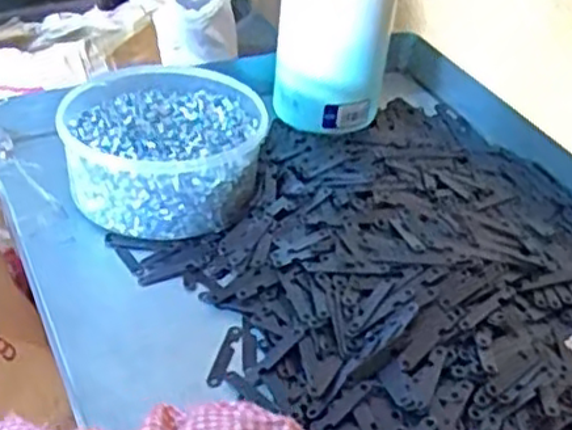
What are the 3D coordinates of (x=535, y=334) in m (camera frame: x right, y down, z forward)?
(0.148, 0.072, 0.506)

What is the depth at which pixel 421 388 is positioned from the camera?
0.451m

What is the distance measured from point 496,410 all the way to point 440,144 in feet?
0.992

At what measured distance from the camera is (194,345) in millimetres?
494

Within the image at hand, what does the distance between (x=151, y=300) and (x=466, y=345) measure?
7.81 inches

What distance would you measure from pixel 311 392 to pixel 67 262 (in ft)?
0.686

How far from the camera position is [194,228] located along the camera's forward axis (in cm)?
57.8

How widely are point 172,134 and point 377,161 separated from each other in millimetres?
167

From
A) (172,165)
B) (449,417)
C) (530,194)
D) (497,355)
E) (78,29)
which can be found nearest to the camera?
(449,417)

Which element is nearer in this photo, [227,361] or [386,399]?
[386,399]

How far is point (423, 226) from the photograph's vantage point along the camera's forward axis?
1.867 feet

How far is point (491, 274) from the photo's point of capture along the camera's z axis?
0.522 metres

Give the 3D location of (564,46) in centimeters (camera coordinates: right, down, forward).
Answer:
(54.5, -33.1, 170.9)

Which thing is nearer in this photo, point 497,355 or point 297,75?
point 497,355

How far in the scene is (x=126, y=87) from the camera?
0.645 meters

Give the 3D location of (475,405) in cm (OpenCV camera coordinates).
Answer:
(10.0, 10.1, 44.5)

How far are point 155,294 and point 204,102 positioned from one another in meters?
0.174

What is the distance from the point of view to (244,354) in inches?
19.46

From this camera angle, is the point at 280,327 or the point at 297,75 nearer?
the point at 280,327

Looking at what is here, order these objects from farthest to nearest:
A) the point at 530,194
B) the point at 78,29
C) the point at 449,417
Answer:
the point at 78,29 > the point at 530,194 > the point at 449,417

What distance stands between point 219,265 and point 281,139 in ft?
0.555

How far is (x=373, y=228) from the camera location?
57.3 centimetres

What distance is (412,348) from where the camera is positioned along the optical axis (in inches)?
18.70
